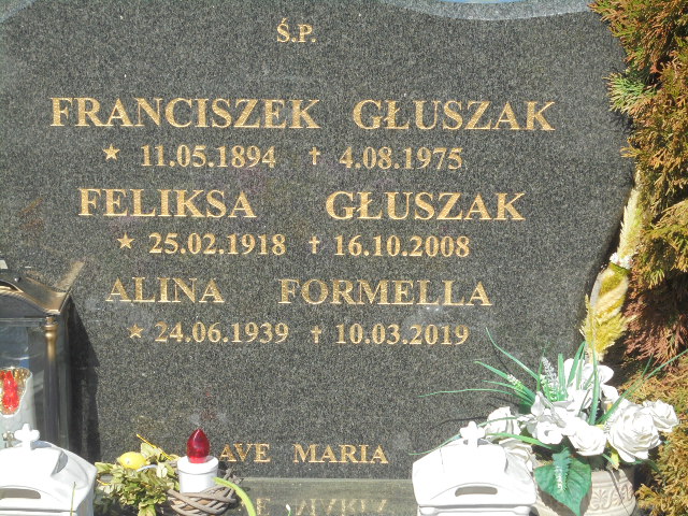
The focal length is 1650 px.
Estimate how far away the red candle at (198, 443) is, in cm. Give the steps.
Endpoints: (198, 428), (198, 463)
Real span ≈ 4.8 cm
Apparent span = 463 - 428 = 35 px
Distance = focal length · real span / apparent span = 1650 · 4.8 / 35 = 226.3 cm
